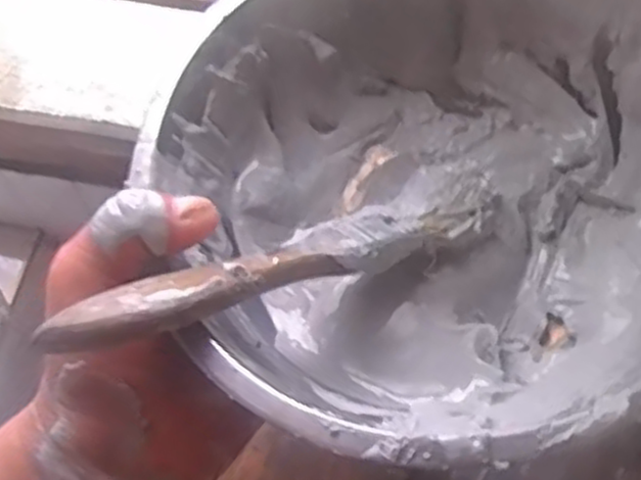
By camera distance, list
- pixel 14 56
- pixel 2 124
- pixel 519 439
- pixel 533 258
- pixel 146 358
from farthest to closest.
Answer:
1. pixel 2 124
2. pixel 14 56
3. pixel 533 258
4. pixel 146 358
5. pixel 519 439

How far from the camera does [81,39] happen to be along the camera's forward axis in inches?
23.52

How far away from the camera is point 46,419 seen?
0.840 ft

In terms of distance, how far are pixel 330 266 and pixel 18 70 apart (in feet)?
1.510

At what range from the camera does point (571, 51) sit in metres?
0.321

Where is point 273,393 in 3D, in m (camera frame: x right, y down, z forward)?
(-0.014, 0.046, 0.238)

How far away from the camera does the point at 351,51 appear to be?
33.5 cm

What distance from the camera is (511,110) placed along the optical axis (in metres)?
0.336

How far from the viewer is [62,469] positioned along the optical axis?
258 mm

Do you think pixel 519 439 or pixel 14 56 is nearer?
pixel 519 439

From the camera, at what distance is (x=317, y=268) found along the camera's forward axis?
0.863 feet

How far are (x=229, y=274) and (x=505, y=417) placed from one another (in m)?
0.093

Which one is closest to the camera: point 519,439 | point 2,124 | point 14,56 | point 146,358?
point 519,439

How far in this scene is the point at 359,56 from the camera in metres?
0.336

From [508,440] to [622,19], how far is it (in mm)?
168

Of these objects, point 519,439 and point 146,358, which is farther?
point 146,358

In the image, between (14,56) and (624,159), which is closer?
(624,159)

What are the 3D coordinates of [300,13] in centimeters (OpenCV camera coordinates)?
(-0.8, -9.1, 31.9)

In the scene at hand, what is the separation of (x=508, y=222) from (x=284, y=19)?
0.119m

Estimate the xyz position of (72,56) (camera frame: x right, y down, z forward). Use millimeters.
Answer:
(-190, -141, 609)

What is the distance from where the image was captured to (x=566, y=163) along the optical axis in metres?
0.318

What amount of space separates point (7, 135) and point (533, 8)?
1.785ft

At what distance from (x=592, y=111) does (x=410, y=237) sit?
0.102 meters
